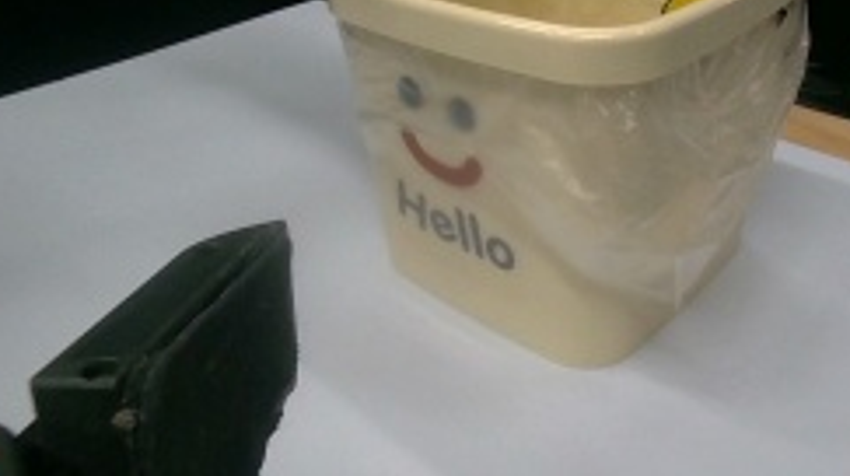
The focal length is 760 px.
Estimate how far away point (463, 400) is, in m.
0.31
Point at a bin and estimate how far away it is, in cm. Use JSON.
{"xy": [575, 36], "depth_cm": 23.6}
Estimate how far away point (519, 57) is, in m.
0.25
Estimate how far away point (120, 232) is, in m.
0.42
